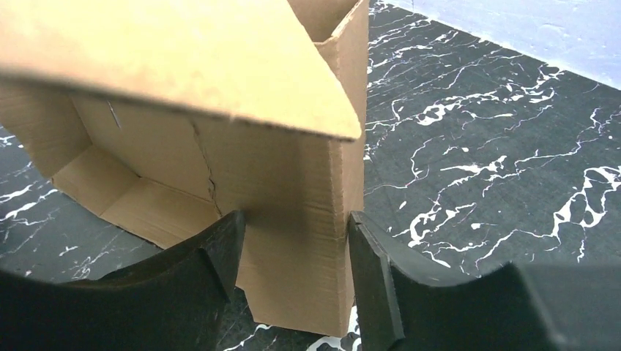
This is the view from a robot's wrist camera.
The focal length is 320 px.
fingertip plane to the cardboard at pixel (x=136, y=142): 0.133 m
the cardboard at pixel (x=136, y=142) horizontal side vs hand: left
